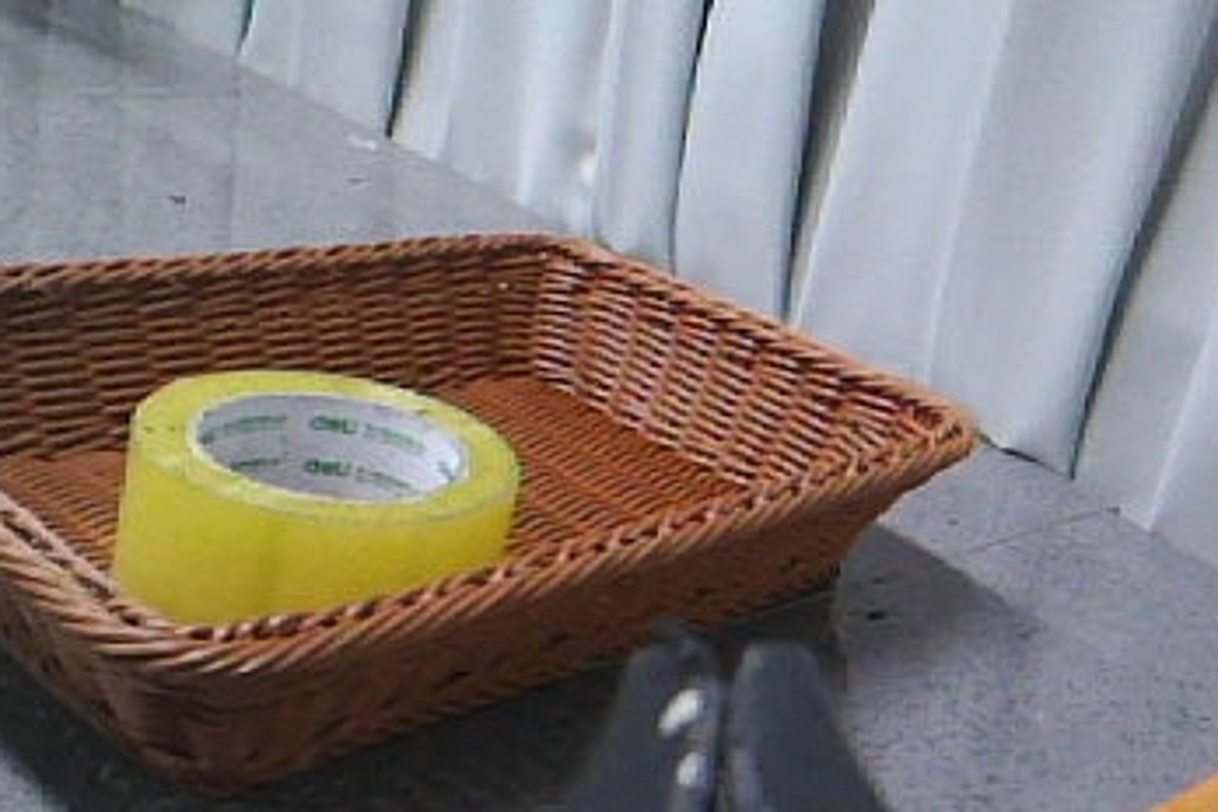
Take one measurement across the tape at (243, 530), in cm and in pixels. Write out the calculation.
Real size ≈ 10.4 cm
Edge pixels: (124, 498), (512, 498)
Apparent size = 512 − 124 = 388 px
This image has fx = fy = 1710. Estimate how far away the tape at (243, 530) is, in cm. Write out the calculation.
Depth = focal length × real size ÷ apparent size = 1710 × 10.4 ÷ 388 = 45.8 cm
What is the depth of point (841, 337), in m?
0.865
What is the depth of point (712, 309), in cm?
68.4
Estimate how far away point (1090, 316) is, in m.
0.764
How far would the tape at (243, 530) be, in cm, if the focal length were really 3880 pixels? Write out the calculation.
Depth = focal length × real size ÷ apparent size = 3880 × 10.4 ÷ 388 = 104.0 cm
